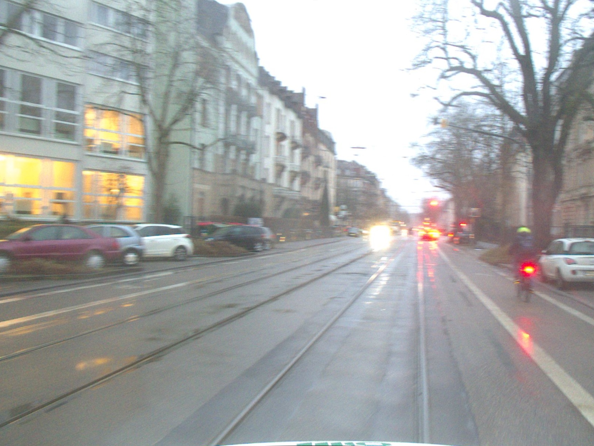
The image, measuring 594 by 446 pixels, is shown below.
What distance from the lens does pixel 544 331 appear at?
9.38m

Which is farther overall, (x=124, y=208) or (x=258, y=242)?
(x=124, y=208)

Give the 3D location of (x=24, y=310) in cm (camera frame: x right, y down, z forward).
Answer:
(-453, 138, 1011)

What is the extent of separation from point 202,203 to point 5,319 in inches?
1560

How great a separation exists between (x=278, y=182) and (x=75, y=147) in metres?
42.4

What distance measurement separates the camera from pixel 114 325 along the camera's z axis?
851 cm

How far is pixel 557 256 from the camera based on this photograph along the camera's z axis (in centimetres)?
1853

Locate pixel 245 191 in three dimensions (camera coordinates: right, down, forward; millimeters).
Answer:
(-4459, -2627, 52631)

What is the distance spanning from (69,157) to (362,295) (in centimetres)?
2168

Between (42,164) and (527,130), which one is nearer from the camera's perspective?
(527,130)

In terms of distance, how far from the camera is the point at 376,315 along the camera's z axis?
1031 centimetres

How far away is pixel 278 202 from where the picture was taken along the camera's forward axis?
7188 cm

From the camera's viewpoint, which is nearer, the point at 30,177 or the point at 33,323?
the point at 33,323

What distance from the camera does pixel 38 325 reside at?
28.6 ft

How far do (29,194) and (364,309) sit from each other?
2477 cm

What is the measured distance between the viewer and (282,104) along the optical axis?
238 ft

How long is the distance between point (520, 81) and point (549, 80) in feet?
6.65

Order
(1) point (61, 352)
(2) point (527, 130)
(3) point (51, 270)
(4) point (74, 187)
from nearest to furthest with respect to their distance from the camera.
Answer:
(1) point (61, 352)
(3) point (51, 270)
(2) point (527, 130)
(4) point (74, 187)

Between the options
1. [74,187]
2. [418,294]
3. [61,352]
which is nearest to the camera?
[61,352]

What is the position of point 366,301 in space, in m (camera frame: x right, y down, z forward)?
(1.43, 1.55, 12.38)

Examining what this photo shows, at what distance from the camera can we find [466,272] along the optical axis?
2247 cm

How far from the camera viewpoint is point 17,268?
15832 mm

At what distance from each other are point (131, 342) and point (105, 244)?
468 inches
